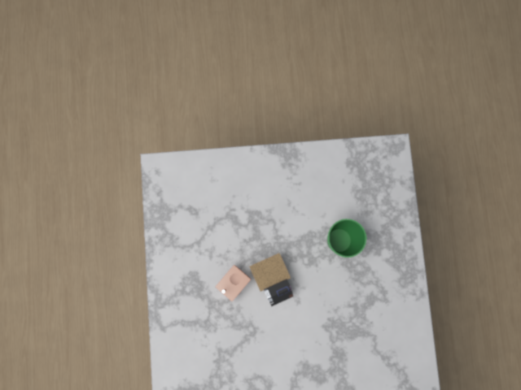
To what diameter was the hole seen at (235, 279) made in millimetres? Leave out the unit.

25

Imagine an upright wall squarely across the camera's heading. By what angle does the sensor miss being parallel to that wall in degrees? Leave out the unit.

82

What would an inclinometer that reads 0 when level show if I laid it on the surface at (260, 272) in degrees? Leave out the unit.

0

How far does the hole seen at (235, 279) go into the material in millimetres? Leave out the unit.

13

